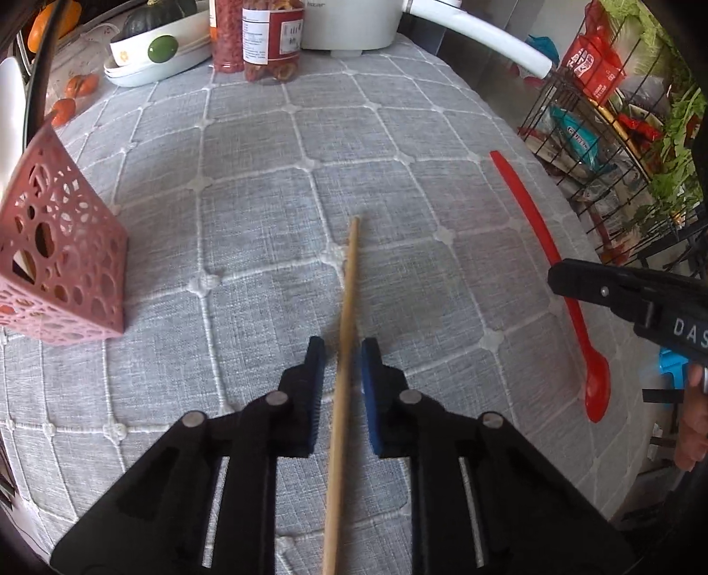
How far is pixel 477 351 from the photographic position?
0.439 feet

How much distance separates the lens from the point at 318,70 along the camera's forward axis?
0.23 m

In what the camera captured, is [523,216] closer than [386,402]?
No

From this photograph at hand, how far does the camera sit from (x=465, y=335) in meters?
0.14

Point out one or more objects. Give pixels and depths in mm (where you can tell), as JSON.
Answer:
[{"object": "pink perforated utensil holder", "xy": [58, 261]}, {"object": "wooden chopstick", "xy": [348, 301], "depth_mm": 133}]

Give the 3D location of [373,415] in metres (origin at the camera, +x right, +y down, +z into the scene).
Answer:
(0.010, 0.041, 0.075)

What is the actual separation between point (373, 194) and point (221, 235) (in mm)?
96

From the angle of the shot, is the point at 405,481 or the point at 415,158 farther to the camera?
the point at 415,158

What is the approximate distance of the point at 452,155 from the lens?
0.20 metres

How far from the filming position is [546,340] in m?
0.14

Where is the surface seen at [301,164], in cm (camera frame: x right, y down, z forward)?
(-2.7, -7.5, 16.7)

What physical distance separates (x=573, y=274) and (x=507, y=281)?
0.05 m

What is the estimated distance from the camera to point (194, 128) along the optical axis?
170 mm

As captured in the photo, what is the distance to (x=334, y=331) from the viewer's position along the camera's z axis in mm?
129

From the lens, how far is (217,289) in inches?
5.05

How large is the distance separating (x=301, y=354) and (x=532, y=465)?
104 mm

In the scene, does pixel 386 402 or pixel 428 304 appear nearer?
pixel 386 402

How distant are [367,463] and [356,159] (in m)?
0.18
